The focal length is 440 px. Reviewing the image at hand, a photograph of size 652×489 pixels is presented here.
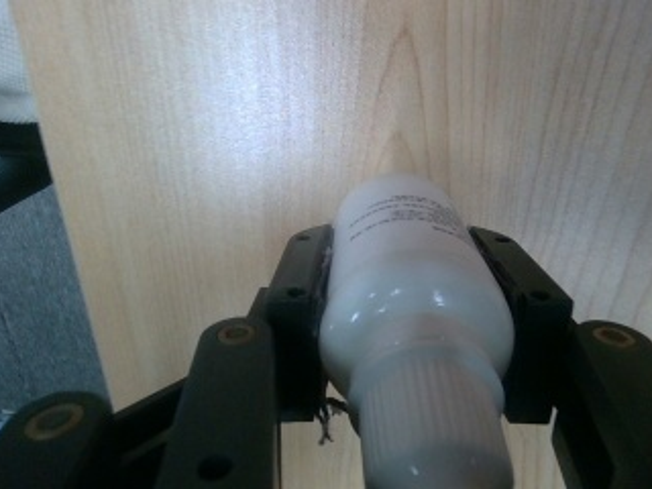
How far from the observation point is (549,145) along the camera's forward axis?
0.451 ft

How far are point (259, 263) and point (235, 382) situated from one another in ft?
0.361

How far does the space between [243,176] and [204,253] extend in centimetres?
3.6

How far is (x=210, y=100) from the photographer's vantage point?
14.9cm

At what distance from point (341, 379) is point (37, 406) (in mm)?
42

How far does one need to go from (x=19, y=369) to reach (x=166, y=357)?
111.6cm

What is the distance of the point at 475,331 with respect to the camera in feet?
0.225

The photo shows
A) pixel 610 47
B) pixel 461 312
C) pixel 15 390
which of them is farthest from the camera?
pixel 15 390

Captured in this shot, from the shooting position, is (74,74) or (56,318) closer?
(74,74)

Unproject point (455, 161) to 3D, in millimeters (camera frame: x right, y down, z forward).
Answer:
(43, -27, 144)

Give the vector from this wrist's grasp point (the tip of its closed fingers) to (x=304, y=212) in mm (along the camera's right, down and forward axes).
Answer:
(-23, -18, 48)

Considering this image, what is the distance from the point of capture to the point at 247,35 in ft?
0.456

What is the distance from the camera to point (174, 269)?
178 millimetres

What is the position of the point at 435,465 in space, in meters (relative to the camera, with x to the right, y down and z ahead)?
(0.013, 0.026, 0.051)

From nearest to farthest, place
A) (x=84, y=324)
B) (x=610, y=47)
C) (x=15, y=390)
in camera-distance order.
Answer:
(x=610, y=47) < (x=84, y=324) < (x=15, y=390)

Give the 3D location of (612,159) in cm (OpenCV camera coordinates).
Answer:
(9.2, -2.7, 13.6)

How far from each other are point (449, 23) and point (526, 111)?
3.6 centimetres

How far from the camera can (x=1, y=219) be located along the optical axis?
3.009 feet

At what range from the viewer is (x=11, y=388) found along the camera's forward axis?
1.104 meters

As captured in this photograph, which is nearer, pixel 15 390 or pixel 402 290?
pixel 402 290

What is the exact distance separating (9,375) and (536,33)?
131.1 cm

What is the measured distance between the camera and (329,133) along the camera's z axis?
0.147 meters

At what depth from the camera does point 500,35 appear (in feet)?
0.418

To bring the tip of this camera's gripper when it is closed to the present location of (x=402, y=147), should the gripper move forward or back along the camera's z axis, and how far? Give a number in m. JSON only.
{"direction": "forward", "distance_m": 0.034}

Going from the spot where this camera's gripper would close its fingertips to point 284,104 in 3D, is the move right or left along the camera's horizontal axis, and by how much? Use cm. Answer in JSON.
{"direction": "left", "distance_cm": 2.9}

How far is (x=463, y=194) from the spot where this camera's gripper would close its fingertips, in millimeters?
53
